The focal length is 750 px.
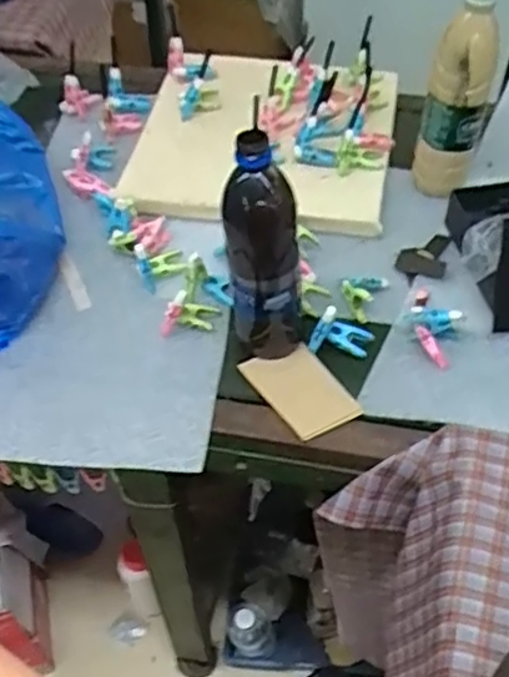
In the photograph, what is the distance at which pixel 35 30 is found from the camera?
107.4 cm

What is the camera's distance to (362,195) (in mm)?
866

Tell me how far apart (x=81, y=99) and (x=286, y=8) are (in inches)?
61.00

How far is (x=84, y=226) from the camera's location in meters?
0.859

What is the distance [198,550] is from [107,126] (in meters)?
0.586

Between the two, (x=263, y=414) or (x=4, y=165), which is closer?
(x=263, y=414)

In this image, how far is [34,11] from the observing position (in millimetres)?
1168

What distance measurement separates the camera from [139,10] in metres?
2.226

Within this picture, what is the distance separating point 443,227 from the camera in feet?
2.805

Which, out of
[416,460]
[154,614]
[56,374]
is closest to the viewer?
[416,460]

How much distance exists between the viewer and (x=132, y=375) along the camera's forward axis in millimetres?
716

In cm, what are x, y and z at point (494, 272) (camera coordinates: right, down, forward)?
(23.1, -6.3, 73.0)

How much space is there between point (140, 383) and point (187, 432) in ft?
0.253

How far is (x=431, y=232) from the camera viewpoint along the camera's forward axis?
85.0 cm

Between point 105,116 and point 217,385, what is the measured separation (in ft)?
1.431

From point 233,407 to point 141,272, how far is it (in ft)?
0.663

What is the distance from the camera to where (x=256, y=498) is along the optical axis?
1421mm

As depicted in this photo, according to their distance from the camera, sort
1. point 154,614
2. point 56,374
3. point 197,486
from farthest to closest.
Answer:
point 154,614
point 197,486
point 56,374

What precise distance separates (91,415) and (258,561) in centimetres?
73.7

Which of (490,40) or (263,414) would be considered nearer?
(263,414)

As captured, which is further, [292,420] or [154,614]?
[154,614]

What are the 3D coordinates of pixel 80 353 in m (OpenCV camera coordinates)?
(-0.170, 0.015, 0.742)

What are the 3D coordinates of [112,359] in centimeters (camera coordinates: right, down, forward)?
(-13.6, 2.1, 73.1)
